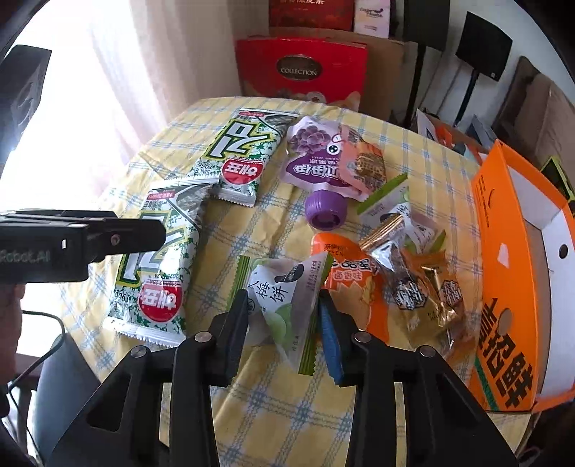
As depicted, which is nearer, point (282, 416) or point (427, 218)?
point (282, 416)

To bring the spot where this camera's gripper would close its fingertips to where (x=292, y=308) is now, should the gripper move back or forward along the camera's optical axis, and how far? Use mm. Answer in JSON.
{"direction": "back", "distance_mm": 23}

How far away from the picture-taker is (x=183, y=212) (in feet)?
0.543

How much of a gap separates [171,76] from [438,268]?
429 mm

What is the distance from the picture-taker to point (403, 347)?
0.121m

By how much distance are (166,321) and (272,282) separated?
7.9cm

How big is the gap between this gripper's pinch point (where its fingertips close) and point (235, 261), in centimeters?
4.9

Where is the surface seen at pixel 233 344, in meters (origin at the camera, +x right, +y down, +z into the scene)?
(-0.019, 0.041, 0.078)

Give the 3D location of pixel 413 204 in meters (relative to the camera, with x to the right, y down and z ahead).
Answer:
(0.123, -0.032, 0.179)

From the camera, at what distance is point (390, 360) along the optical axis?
0.061 m

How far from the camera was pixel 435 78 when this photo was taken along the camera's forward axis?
545 millimetres

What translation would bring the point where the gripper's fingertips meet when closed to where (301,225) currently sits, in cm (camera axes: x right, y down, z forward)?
(1.4, -4.7, 4.3)

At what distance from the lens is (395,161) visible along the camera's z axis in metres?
0.208

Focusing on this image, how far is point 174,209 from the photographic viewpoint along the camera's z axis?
16.9cm

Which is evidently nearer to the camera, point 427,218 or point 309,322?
point 309,322

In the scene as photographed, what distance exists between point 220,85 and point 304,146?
13.56 inches

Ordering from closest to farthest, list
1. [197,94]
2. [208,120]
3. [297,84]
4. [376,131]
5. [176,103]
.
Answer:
[376,131] < [208,120] < [176,103] < [197,94] < [297,84]

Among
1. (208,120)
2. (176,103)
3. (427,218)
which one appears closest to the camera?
(427,218)

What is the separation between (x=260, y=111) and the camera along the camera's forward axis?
0.783ft

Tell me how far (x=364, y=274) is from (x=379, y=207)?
0.054 m

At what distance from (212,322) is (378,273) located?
114 mm

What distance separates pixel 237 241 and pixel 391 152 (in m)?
0.192

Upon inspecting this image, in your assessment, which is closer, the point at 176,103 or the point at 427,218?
the point at 427,218

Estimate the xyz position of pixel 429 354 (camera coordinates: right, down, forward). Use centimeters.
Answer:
(5.6, 4.3, 6.1)

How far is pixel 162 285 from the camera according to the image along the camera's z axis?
136 mm

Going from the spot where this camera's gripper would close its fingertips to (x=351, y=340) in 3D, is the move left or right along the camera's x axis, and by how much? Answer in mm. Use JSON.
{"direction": "right", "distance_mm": 26}

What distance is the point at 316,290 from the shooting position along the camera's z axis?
4.32 inches
